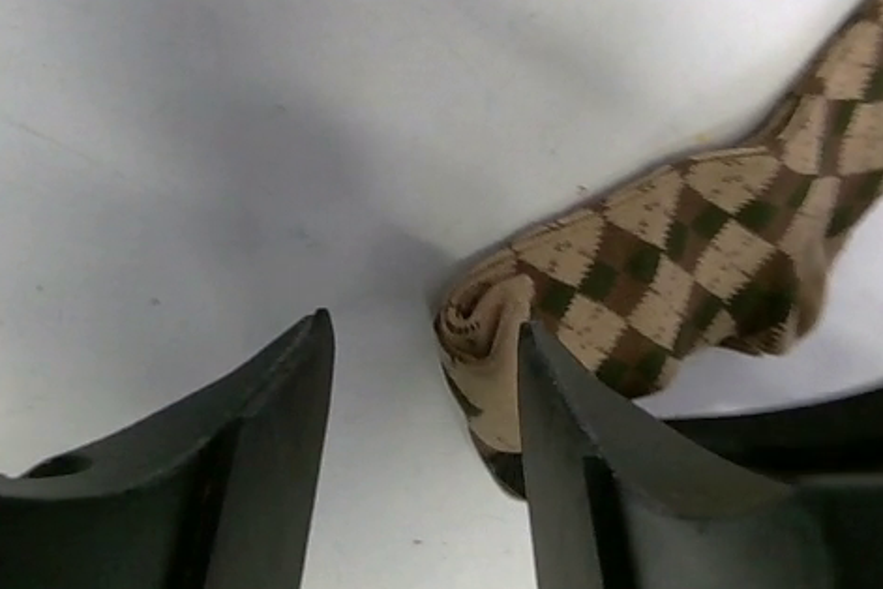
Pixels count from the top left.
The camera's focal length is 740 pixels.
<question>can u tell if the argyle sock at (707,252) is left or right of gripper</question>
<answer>Right</answer>
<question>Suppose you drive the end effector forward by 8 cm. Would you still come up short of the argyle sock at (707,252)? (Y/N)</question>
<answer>N</answer>
